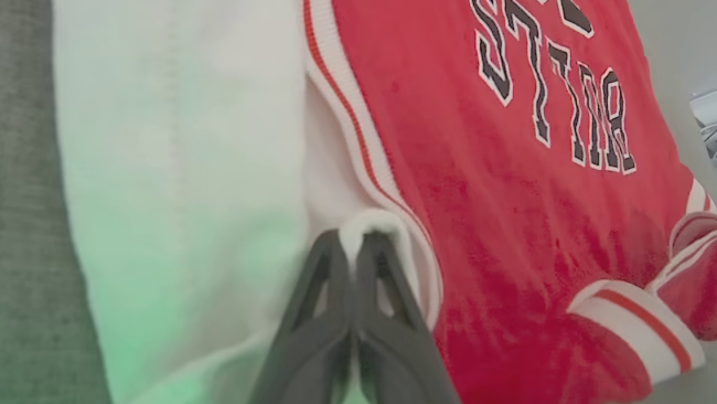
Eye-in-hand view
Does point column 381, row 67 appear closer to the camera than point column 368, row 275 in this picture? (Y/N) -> N
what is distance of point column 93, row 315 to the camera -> 97 millimeters
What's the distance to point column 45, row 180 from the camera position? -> 95 millimeters
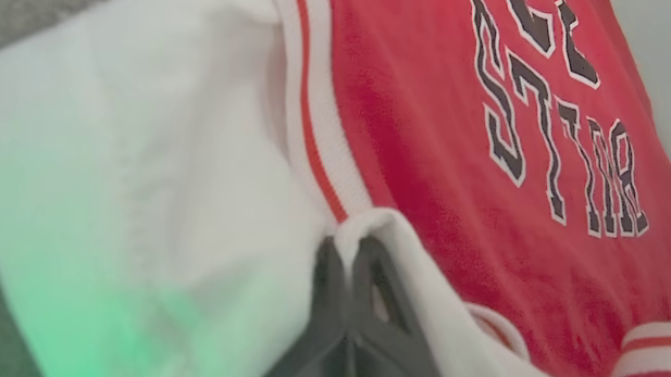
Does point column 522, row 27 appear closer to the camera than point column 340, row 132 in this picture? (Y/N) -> N
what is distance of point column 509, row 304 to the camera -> 147 millimeters
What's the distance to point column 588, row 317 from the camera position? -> 183 millimeters
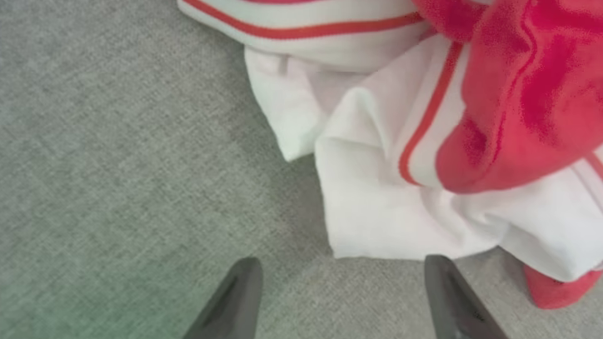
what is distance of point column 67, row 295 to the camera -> 118 millimeters
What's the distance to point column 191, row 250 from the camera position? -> 129 millimeters
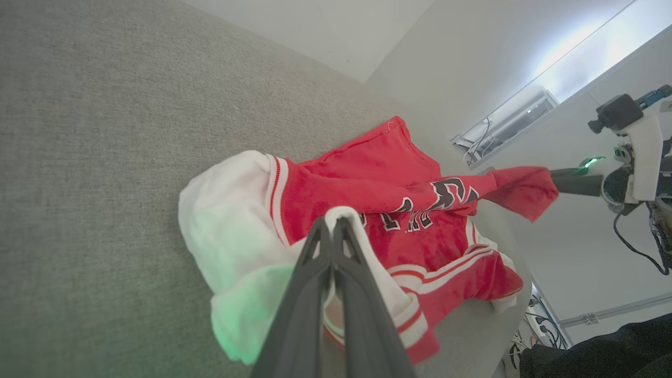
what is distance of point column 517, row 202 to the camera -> 331 millimeters
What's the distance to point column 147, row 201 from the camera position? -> 133 millimeters
